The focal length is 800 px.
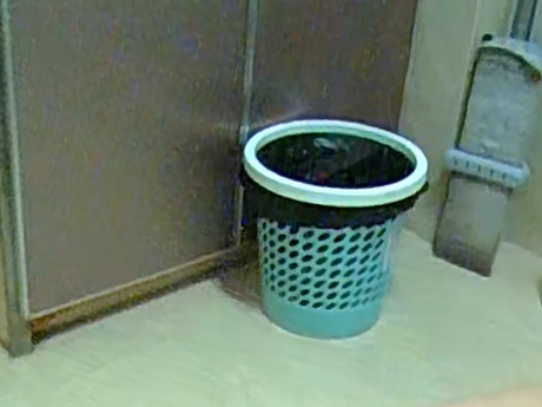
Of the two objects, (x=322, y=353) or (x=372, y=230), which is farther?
(x=322, y=353)

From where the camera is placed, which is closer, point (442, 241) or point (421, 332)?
point (421, 332)

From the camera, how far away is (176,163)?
1.088m

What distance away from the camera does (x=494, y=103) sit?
128.7cm

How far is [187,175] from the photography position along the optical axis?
1099 millimetres

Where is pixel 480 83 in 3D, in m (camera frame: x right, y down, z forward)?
(0.324, -0.186, 1.256)

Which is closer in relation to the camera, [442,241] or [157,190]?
[157,190]

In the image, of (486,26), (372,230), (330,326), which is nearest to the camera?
(372,230)

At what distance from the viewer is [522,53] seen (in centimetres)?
125.0

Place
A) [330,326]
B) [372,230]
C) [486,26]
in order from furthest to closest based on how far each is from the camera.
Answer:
1. [486,26]
2. [330,326]
3. [372,230]

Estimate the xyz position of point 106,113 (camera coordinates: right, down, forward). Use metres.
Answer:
(-0.223, -0.122, 1.072)

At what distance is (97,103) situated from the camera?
41.16 inches

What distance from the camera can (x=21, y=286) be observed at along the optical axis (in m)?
1.102

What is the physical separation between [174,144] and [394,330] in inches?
18.13

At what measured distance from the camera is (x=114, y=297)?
3.892ft

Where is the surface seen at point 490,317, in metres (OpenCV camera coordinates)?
(0.355, 0.185, 1.306)

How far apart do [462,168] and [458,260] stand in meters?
0.252

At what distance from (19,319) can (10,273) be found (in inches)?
2.79

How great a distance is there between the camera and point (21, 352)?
1.139m

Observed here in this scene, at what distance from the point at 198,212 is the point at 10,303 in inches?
11.81

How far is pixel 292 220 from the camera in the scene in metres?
1.110

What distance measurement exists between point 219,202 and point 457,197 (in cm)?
46.2

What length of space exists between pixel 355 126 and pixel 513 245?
0.426 metres
